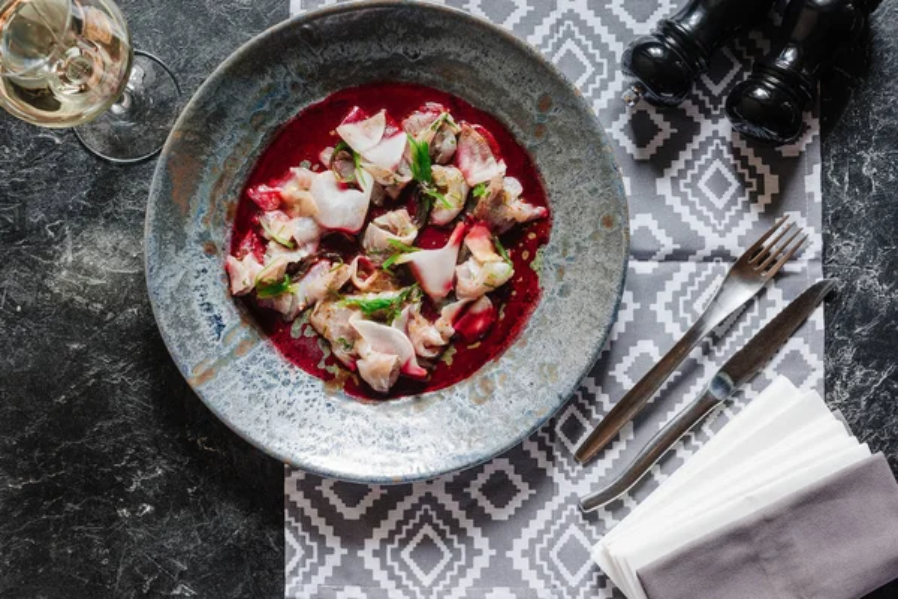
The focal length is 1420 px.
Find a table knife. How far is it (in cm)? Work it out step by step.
Location: (717, 390)
Opposite edges: (582, 509), (831, 279)
Span in pixels = √((831 − 582)² + (509 − 279)²) = 339 px
Physical span ≈ 20.3 cm
Depth = focal length × physical span / span in pixels = 1420 × 20.3 / 339 = 85.0 cm
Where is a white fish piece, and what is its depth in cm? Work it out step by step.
Location: (312, 288)
Opposite edges: (277, 310), (346, 265)
Span in pixels = √((346 − 277)² + (310 − 265)²) = 82 px
Physical span ≈ 4.9 cm
Depth = focal length × physical span / span in pixels = 1420 × 4.9 / 82 = 84.9 cm
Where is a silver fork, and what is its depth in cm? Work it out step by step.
Location: (707, 324)
Opposite edges: (578, 458), (796, 228)
Span in pixels = √((796 − 578)² + (458 − 228)²) = 317 px
Physical span ≈ 19.0 cm
Depth = focal length × physical span / span in pixels = 1420 × 19.0 / 317 = 85.1 cm
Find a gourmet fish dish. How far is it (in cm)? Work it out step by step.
Location: (391, 240)
Opposite edges: (247, 306), (538, 174)
Span in pixels = √((538 − 247)² + (306 − 174)²) = 320 px
Physical span ≈ 18.9 cm
Depth = focal length × physical span / span in pixels = 1420 × 18.9 / 320 = 83.9 cm
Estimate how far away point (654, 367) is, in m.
0.846
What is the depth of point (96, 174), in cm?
86.9
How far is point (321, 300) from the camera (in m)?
0.842
